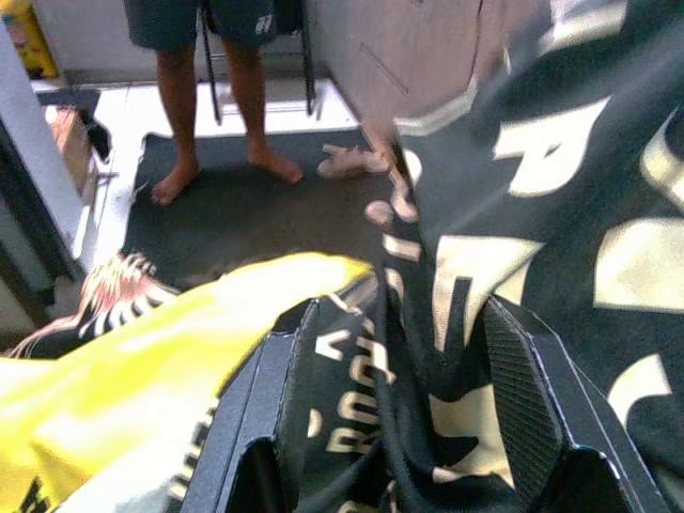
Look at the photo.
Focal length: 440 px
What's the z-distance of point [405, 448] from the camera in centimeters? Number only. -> 12.6
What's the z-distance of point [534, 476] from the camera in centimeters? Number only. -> 7.6
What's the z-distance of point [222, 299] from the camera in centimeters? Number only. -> 21.6
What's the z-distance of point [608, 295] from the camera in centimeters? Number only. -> 11.4
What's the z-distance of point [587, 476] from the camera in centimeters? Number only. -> 6.8
